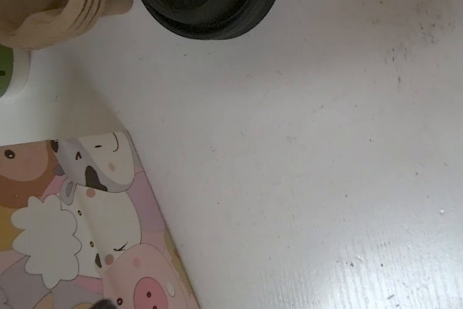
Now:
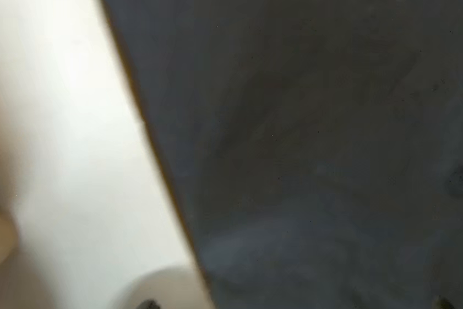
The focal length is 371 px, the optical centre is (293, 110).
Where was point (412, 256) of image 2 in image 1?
out of view
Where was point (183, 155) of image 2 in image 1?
out of view
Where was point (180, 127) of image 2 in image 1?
out of view
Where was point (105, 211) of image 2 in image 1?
out of view
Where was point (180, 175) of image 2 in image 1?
out of view
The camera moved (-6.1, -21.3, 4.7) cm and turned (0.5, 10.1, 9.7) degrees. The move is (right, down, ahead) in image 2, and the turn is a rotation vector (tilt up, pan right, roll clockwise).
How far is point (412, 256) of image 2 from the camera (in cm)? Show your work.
Match in image 1: out of view, so can't triangulate
Depth ≈ 9.8 cm
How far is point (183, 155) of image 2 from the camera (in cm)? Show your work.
Match in image 1: out of view, so can't triangulate
Depth ≈ 10.8 cm
